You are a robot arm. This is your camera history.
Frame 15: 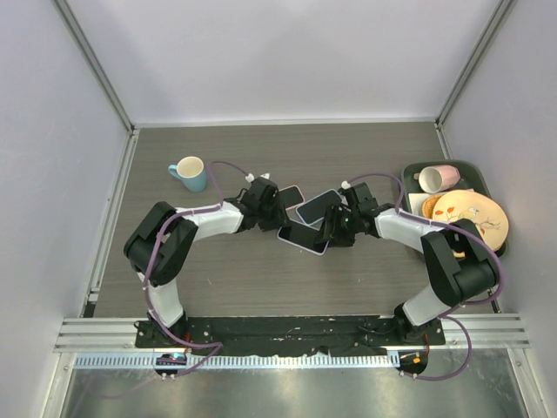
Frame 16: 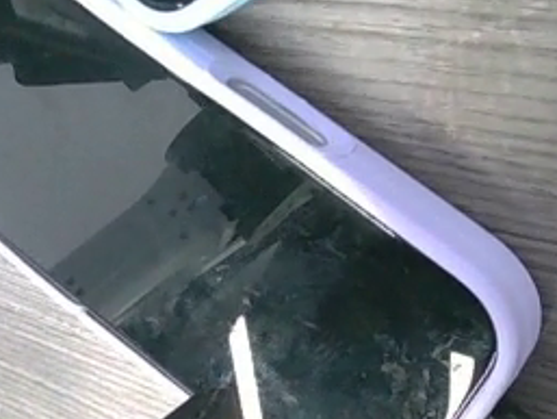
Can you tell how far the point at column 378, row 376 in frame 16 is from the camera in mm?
139
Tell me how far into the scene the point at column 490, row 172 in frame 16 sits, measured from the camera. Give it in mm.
126
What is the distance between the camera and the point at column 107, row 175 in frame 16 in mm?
166
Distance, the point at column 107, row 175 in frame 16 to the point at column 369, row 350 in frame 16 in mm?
62
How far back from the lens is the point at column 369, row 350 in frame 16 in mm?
139
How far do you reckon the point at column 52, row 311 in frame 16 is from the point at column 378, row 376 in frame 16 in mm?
111
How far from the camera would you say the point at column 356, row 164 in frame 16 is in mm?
131
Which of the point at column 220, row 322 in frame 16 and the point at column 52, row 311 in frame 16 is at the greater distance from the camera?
point at column 52, row 311 in frame 16
